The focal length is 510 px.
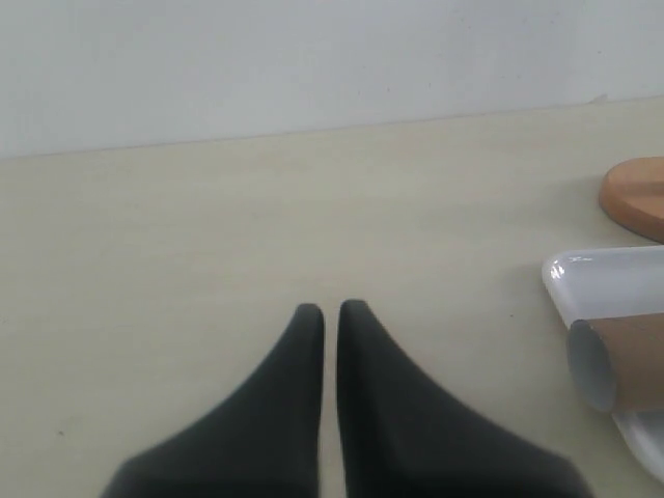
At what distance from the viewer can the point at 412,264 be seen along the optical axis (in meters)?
0.428

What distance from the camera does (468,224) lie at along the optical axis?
0.470 meters

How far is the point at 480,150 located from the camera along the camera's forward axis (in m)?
0.591

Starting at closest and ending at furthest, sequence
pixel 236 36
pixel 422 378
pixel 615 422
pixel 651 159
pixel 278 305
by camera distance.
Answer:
pixel 422 378 → pixel 615 422 → pixel 278 305 → pixel 651 159 → pixel 236 36

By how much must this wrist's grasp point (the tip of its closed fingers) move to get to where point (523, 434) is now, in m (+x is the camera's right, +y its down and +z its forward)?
(0.108, 0.086, 0.172)

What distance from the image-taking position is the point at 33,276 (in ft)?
1.510

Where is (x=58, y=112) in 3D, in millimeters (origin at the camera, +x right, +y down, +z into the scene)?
(-340, -142, 647)

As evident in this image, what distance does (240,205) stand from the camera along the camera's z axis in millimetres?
535

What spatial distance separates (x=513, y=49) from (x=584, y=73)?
103mm

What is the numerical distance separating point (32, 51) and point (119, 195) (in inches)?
8.12

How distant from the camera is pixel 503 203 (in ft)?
1.619

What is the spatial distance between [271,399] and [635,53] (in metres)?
0.729

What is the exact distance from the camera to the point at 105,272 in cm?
45.6

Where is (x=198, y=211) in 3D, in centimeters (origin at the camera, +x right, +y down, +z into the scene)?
(-13.7, -1.5, 53.2)

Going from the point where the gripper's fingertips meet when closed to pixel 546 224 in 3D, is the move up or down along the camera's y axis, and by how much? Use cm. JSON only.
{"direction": "up", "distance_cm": 3.3}

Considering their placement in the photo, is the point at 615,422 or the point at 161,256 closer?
the point at 615,422

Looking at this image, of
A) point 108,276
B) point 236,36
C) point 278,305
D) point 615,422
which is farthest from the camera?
point 236,36

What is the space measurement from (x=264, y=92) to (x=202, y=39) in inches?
3.67

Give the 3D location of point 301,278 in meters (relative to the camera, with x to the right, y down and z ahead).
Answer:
(-0.024, 0.044, 0.426)

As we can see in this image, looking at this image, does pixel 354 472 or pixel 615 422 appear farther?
pixel 615 422

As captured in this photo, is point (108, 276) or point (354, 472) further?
point (108, 276)

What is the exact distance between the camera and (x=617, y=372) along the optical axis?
0.855 feet

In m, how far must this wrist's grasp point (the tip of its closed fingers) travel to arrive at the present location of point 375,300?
0.278

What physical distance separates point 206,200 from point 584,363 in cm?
39.1

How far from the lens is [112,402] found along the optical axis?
1.104ft

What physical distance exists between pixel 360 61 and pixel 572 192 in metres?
0.292

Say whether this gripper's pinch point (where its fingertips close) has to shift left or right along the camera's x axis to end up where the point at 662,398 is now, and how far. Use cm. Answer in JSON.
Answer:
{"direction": "right", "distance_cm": 16.5}
